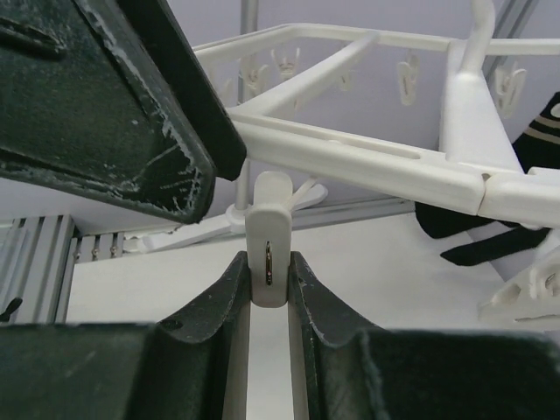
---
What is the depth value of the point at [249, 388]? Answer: 44.5 cm
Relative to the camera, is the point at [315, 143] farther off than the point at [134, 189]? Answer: Yes
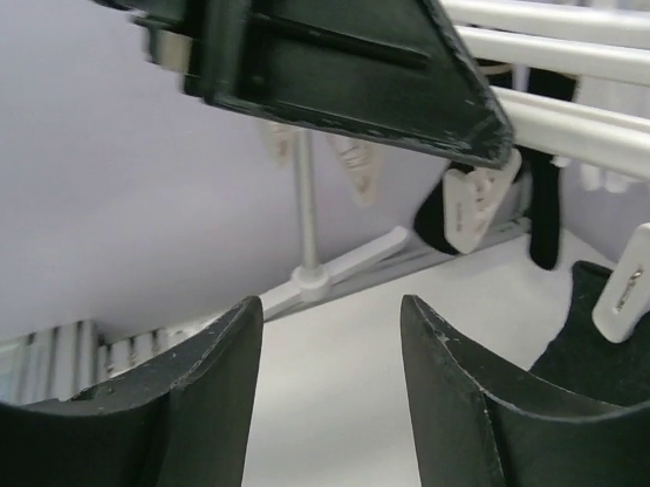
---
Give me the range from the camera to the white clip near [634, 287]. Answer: 15.1 cm
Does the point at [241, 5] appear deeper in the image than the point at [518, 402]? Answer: Yes
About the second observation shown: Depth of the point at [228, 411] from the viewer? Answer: 10.2 cm
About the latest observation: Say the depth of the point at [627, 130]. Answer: 12.8 cm
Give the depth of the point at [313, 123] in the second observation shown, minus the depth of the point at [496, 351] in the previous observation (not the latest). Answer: 9.4 cm
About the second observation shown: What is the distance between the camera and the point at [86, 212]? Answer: 55.6 cm
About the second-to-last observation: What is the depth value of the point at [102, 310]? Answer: 50.0 cm
